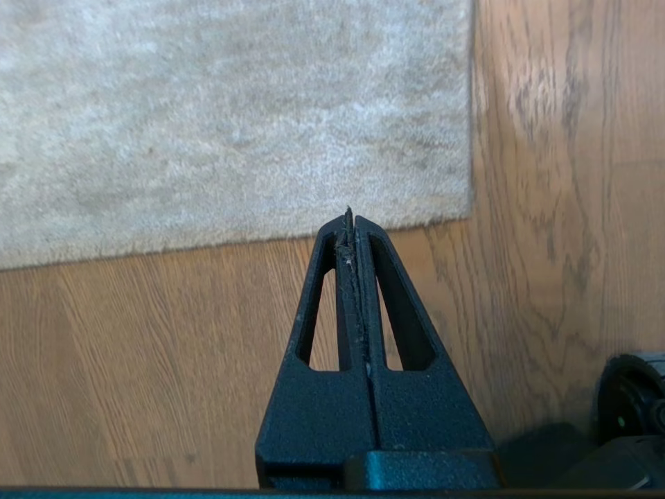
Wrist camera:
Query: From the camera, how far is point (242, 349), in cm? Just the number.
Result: 55.0
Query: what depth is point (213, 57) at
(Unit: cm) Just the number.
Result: 45.5
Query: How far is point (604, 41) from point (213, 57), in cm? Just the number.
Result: 39.4
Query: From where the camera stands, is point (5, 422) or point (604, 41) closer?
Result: point (604, 41)
